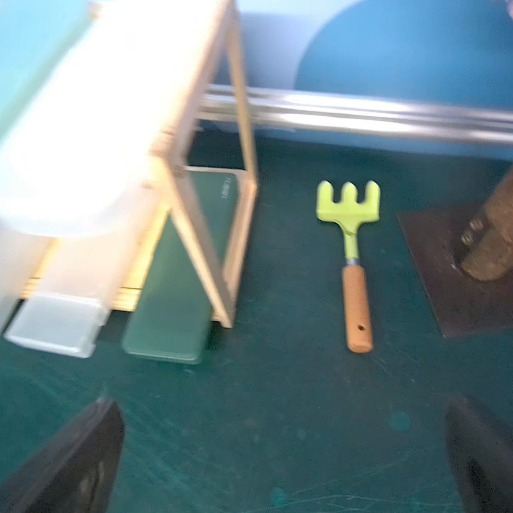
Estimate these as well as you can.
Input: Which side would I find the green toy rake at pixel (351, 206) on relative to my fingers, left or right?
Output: right
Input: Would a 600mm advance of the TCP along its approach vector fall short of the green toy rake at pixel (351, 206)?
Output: no
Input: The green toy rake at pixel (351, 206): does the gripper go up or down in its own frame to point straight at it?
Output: down
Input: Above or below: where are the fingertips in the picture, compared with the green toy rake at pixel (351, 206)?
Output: below
